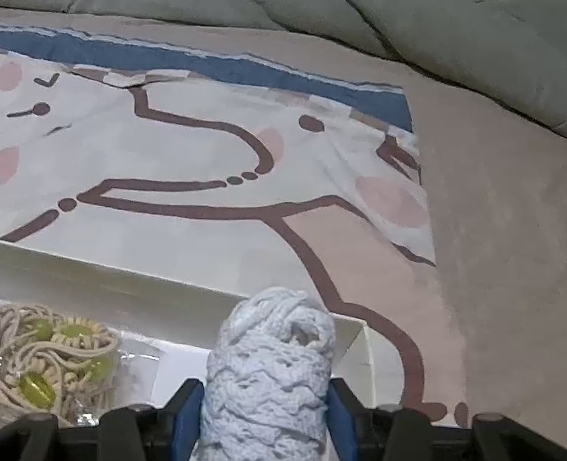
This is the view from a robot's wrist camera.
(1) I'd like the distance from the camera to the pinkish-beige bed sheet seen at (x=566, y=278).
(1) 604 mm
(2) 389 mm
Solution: 2
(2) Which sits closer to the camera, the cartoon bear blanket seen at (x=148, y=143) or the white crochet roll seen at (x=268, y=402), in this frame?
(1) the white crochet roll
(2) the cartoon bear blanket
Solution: 1
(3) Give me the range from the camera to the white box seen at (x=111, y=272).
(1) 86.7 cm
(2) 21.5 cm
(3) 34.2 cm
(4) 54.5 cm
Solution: 2
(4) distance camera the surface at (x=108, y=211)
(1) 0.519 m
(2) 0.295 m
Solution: 2
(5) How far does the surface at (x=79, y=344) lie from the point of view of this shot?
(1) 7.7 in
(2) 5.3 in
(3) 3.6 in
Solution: 1
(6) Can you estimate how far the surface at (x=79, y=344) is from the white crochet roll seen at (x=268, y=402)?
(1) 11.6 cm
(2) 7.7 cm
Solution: 1
